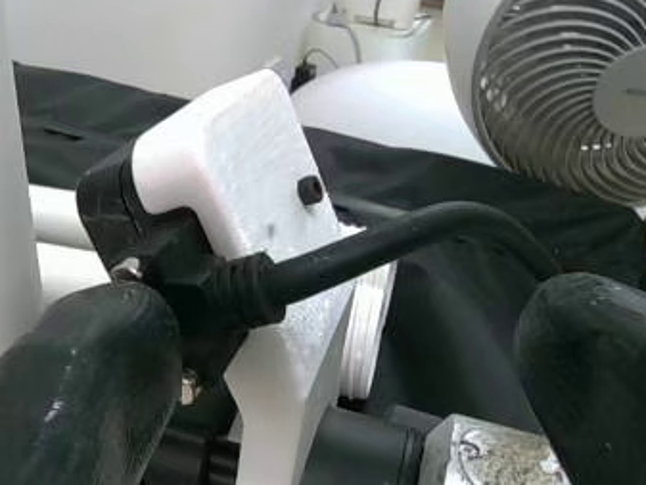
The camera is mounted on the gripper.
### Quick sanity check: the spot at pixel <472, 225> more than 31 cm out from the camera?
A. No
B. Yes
A

